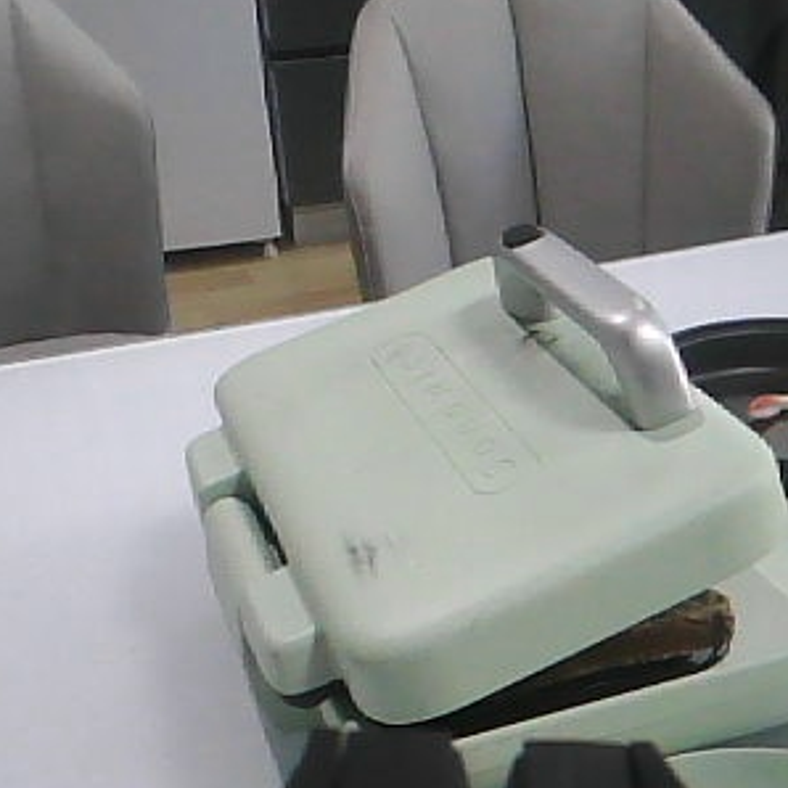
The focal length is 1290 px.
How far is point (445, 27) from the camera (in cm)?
138.5
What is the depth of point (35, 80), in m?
1.589
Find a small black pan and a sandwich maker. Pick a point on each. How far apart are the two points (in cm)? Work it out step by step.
Small black pan: at (739, 360), depth ≈ 67.7 cm
Sandwich maker: at (498, 527), depth ≈ 43.6 cm
Offset in the image plane ≈ 15.2 cm
Depth offset = 67.7 - 43.6 = 24.1 cm
Distance = √(offset in the image plane² + depth offset²) = √(15.2² + 24.1²) = 28.5 cm
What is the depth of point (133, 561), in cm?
64.6
